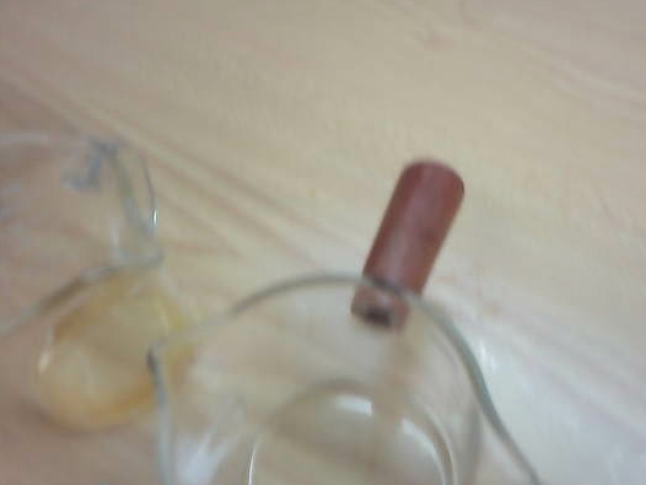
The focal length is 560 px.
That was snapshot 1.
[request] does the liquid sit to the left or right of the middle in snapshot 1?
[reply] Left.
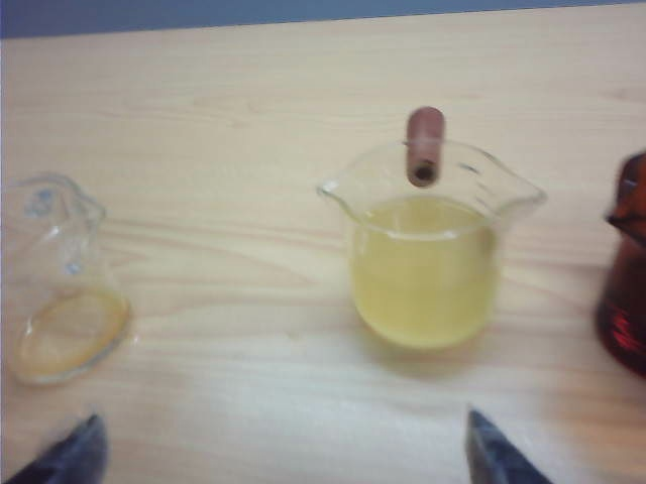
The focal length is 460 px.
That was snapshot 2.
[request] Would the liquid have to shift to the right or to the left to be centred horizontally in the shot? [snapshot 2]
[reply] Right.
